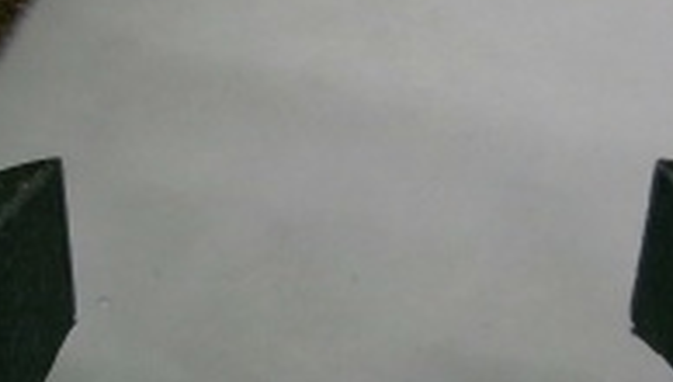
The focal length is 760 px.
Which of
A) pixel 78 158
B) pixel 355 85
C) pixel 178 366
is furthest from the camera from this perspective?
pixel 355 85

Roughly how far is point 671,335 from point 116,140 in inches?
4.49

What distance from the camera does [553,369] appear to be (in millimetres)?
141

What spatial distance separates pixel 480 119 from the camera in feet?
0.580

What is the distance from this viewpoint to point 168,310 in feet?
0.456

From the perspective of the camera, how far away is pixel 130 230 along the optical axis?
0.148 metres

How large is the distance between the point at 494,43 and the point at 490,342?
0.274 ft

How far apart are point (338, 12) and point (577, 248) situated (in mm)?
84

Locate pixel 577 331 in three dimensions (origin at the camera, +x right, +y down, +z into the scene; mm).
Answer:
(45, 26, 146)

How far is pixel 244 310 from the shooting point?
14.1 centimetres

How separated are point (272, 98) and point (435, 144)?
3.8 centimetres

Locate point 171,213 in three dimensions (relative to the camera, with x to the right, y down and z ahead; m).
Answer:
(-0.034, 0.004, 0.152)

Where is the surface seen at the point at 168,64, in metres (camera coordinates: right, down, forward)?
(-0.040, -0.030, 0.177)

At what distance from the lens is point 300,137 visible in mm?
167

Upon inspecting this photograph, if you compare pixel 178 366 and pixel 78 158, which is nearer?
pixel 178 366

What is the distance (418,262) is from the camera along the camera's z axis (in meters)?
0.152

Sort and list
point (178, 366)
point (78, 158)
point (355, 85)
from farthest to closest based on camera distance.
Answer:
point (355, 85) > point (78, 158) > point (178, 366)

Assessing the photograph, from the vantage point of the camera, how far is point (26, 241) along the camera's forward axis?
8.2 centimetres

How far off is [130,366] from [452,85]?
0.099 metres

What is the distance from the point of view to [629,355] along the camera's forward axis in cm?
14.5

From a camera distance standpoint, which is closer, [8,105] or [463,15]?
[8,105]

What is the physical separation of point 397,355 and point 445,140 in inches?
2.13

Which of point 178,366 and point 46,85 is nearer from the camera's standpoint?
point 178,366
